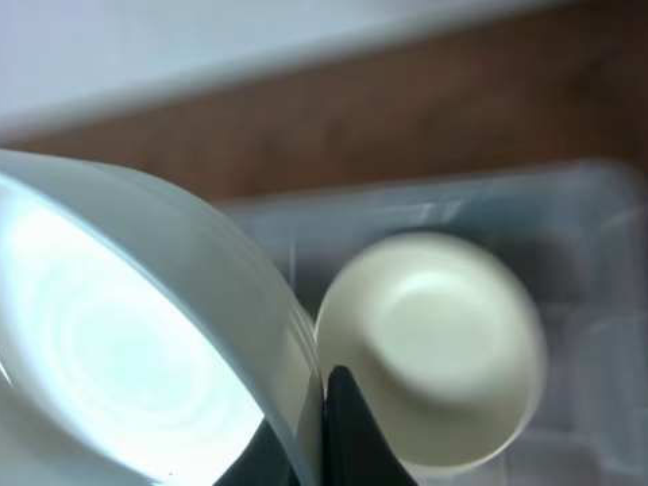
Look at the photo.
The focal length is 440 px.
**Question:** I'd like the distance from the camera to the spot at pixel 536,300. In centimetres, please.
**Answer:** roughly 37.7cm

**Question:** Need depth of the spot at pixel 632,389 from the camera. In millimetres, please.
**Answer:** roughly 342mm

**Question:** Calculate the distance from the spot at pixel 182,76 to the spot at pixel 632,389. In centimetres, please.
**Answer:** roughly 59.1cm

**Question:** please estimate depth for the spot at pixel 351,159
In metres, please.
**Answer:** roughly 0.467m

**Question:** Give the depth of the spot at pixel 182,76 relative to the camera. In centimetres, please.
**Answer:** roughly 57.5cm

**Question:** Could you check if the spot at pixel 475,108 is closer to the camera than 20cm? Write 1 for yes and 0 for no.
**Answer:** 0

